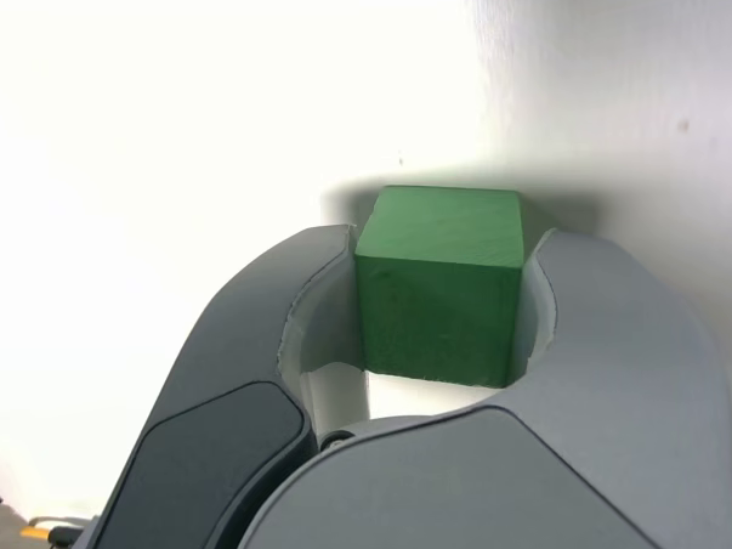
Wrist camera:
> Checking: how far is the green cube near (442, 279) from my camera right now, in mm? Don't guess: give "null" if it isn't shown.
106mm
> Camera distance of the white table near (153, 128), in mm? Don't guess: give "null" if it isn't shown.
154mm
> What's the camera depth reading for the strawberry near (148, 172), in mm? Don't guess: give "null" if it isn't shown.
null
